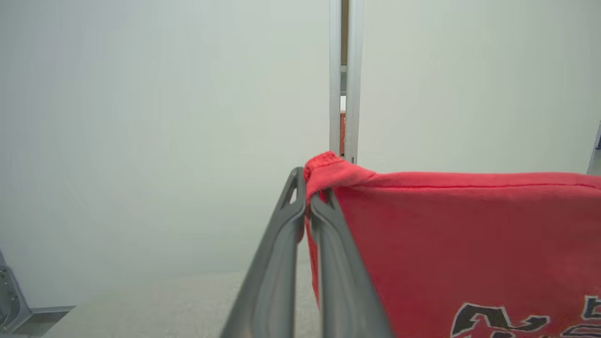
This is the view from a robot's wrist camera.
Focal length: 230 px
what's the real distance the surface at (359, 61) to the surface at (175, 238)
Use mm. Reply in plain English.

Around 727 mm, point to point.

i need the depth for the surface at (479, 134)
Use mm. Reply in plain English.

Roughly 692 mm.

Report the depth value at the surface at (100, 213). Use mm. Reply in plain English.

Depth: 630 mm.

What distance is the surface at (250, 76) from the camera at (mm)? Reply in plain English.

I'd say 587 mm.

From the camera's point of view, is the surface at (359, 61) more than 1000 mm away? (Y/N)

N

